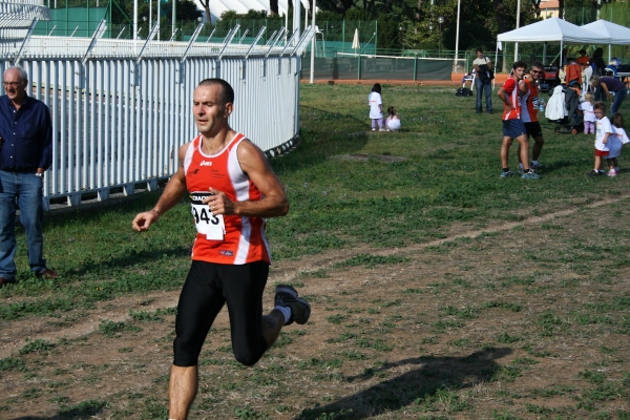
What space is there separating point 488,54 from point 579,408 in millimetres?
56182

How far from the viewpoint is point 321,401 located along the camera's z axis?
5.43 metres

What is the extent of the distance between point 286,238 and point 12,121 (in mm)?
3552

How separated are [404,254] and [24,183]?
4.05 m

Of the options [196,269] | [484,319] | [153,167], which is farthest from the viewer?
[153,167]

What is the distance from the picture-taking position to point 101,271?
28.2 feet

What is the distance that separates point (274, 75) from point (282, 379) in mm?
12947

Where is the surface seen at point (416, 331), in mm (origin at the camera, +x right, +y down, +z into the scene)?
(793, 950, 6863)

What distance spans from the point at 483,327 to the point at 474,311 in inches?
16.7

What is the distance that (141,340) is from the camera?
6.61m

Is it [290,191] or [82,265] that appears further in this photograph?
[290,191]

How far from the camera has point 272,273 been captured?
29.0 ft

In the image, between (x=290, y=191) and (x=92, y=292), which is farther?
(x=290, y=191)

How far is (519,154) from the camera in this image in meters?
15.2

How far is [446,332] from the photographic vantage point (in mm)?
6836

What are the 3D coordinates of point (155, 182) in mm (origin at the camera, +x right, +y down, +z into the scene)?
(-2374, -415, 13078)

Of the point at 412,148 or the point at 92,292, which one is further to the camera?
the point at 412,148

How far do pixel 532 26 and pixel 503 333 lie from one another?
2282cm

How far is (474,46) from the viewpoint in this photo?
205ft

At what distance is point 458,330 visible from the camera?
6902 millimetres

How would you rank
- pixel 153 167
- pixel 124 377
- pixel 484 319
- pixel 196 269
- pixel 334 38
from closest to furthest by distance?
pixel 196 269 < pixel 124 377 < pixel 484 319 < pixel 153 167 < pixel 334 38

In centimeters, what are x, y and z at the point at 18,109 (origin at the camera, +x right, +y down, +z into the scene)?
(-274, -93, 811)

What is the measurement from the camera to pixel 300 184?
46.3 feet
